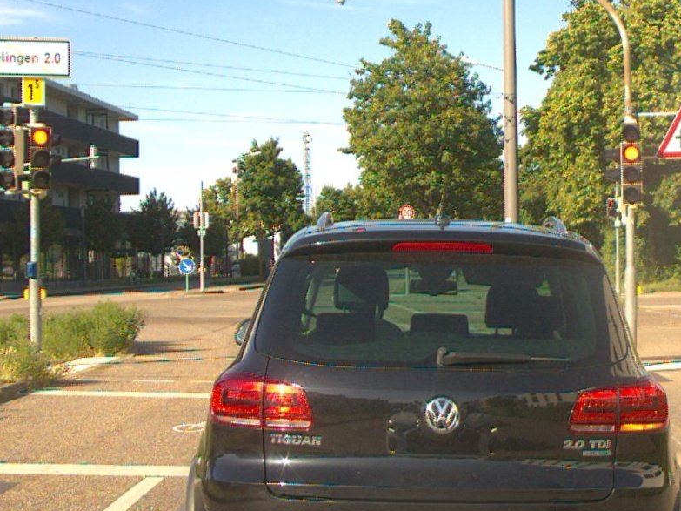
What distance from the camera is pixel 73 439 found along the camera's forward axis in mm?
11950

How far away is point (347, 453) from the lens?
4.77m

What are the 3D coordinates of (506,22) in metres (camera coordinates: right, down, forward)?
(6.12, -8.19, 51.39)

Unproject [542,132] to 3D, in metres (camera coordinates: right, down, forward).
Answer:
(7.15, -4.16, 49.38)

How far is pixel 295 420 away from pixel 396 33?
215 ft

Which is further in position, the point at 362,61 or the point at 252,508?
the point at 362,61

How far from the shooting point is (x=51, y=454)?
11.1 metres

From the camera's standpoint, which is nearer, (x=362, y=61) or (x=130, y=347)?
(x=130, y=347)

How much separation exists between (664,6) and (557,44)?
401cm

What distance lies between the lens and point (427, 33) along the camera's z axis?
2704 inches

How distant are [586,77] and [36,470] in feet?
134

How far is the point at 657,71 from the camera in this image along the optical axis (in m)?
48.8

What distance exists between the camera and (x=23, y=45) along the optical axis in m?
19.7

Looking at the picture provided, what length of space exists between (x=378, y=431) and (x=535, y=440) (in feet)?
1.72

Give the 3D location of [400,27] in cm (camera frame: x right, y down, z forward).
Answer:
(292, -1047, 6763)

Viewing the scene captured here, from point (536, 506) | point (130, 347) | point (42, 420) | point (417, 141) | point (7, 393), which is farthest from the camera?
point (417, 141)

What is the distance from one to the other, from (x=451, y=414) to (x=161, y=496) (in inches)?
194

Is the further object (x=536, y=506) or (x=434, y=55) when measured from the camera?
(x=434, y=55)

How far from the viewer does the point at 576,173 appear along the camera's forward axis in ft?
161

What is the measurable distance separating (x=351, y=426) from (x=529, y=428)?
59cm

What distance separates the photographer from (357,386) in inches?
187

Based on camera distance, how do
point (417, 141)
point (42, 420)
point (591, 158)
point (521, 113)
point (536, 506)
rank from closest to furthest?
1. point (536, 506)
2. point (42, 420)
3. point (591, 158)
4. point (521, 113)
5. point (417, 141)

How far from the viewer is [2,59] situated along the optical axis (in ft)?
64.5
